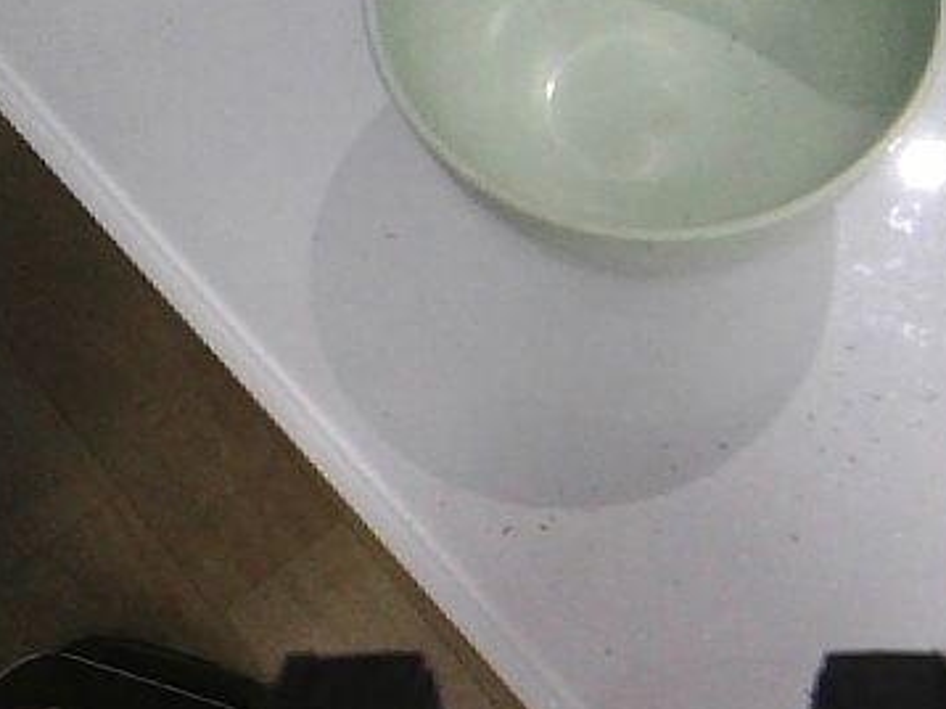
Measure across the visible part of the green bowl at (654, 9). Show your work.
Real size ≈ 12.7 cm
Edge pixels: (368, 17), (939, 17)
Size in the image = 939 − 368 = 571 px
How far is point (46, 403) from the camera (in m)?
1.155
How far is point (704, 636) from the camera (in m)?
0.307
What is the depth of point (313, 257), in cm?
34.0
